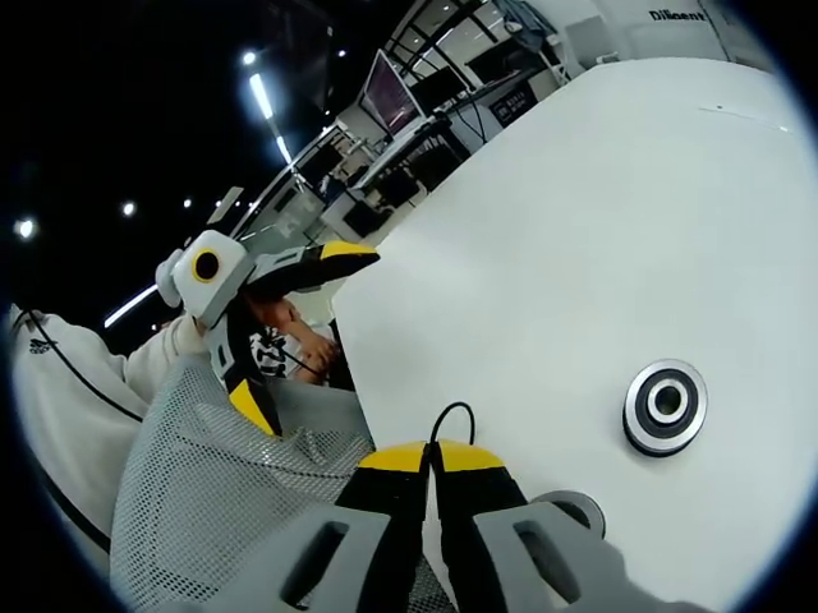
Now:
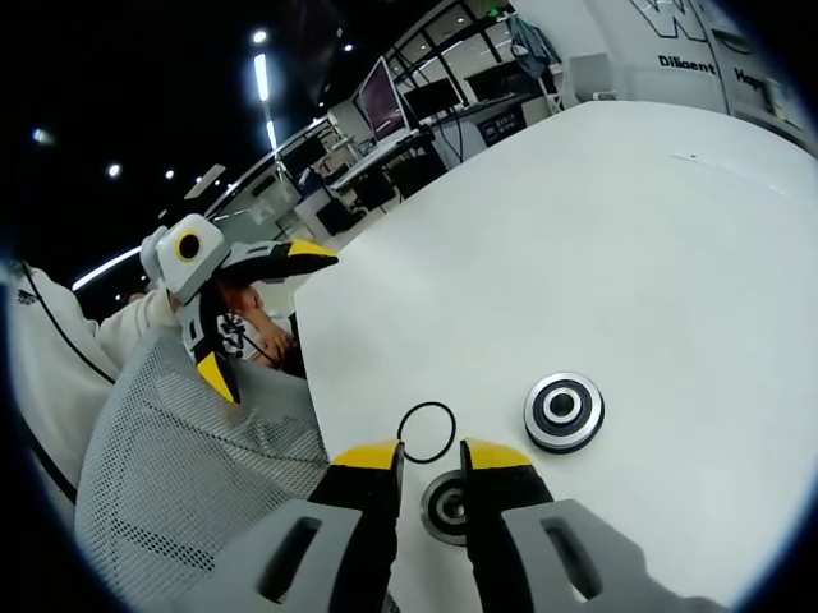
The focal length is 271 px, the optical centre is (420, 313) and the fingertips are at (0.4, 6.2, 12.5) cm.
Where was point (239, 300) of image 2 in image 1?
[273, 315]
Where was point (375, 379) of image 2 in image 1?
[435, 386]
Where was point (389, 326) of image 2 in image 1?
[444, 322]
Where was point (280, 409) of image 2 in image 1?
[328, 427]
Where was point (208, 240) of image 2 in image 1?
[228, 257]
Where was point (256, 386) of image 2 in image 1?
[298, 404]
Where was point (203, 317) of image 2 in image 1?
[232, 340]
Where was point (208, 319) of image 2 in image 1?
[239, 342]
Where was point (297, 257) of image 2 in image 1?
[331, 259]
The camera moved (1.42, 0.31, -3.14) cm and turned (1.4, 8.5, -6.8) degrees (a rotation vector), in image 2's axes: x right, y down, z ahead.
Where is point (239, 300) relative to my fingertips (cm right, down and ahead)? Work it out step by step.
Match in image 1: (273, 315)
Lens distortion: too large to triangulate
Depth by eye ≈ 24.3 cm
Right of the camera ≈ -19.4 cm
Down from the camera ≈ -1.4 cm
Offset = (right, down, depth) - fingertips = (-19.4, -1.4, 24.3) - (0.4, 6.2, 12.5) = (-19.8, -7.6, 11.8) cm
Would closing now pinch that exact spot? no
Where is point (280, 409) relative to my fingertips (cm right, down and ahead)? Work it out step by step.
Match in image 1: (328, 427)
Lens distortion: too large to triangulate
Depth by eye ≈ 23.7 cm
Right of the camera ≈ -14.3 cm
Down from the camera ≈ 9.8 cm
Offset = (right, down, depth) - fingertips = (-14.3, 9.8, 23.7) - (0.4, 6.2, 12.5) = (-14.7, 3.6, 11.2) cm
Would closing now pinch that exact spot? no
